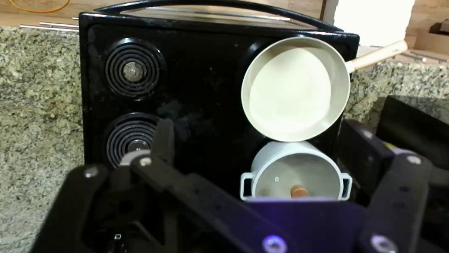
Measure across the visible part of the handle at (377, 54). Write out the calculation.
Actual size ≈ 16.1 cm
Edges: (347, 67), (406, 44)
Size in the image = sqrt((406 - 347)^2 + (67 - 44)^2) = 63 px
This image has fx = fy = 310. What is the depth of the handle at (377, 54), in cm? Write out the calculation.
Distance = focal length * actual size / size in the image = 310 * 16.1 / 63 = 79.2 cm
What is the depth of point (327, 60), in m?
0.819
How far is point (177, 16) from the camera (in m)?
0.847
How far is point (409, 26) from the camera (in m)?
1.722
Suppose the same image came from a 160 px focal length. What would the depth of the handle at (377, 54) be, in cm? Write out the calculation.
Distance = focal length * actual size / size in the image = 160 * 16.1 / 63 = 40.9 cm
